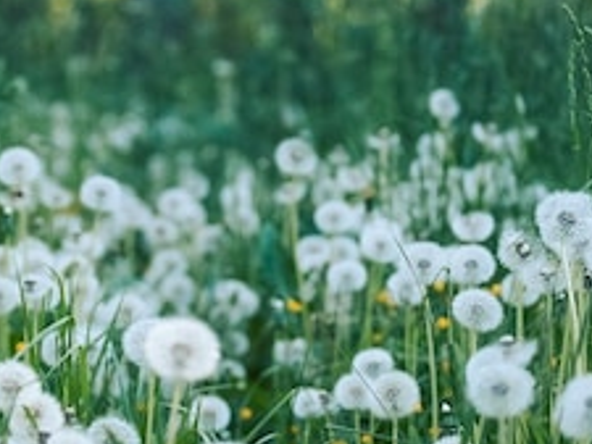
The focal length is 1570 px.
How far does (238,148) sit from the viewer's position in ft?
19.7

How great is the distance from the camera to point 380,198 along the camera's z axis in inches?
166

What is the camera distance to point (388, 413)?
2.54 m

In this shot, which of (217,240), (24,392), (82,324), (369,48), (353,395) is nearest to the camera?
(24,392)

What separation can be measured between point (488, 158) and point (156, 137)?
2105mm

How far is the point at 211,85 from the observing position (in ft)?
26.1

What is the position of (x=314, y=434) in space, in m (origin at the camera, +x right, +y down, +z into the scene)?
(0.03, 0.42, 3.13)

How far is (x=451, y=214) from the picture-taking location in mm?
3956

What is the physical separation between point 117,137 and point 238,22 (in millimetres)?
5205

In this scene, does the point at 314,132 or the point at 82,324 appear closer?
the point at 82,324

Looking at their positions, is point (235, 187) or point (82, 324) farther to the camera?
point (235, 187)

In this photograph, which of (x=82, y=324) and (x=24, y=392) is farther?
(x=82, y=324)

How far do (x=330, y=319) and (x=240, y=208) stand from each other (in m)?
0.99

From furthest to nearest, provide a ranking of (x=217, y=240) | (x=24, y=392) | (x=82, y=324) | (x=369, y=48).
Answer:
(x=369, y=48) > (x=217, y=240) > (x=82, y=324) > (x=24, y=392)

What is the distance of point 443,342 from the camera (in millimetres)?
3494

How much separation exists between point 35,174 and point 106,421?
1122 mm

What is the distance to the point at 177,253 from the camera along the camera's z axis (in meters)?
3.92

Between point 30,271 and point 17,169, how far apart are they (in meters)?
0.23

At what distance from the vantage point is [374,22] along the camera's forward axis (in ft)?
21.1

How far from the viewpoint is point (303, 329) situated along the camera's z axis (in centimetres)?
365

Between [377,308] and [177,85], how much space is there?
171 inches

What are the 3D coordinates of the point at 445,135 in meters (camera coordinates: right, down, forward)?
(0.41, -0.24, 4.32)

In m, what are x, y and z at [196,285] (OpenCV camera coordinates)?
(-0.25, 0.16, 3.93)
